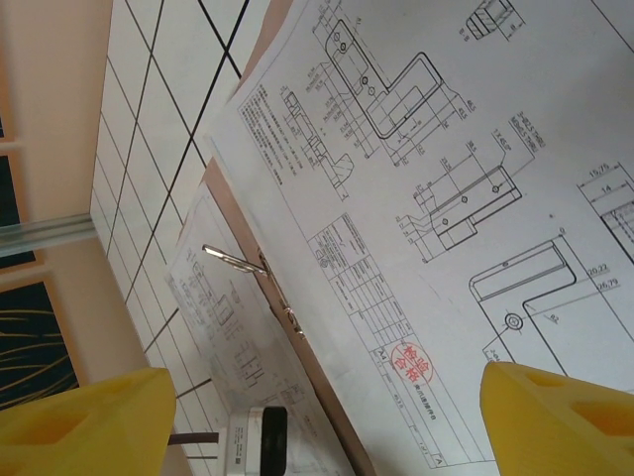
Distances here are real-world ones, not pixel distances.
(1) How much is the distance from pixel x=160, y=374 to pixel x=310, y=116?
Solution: 180 mm
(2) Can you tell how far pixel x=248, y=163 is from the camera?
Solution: 294 mm
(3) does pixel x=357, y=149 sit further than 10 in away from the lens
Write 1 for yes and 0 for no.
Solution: 0
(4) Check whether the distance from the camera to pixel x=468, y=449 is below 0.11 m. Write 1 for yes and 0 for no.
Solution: 0
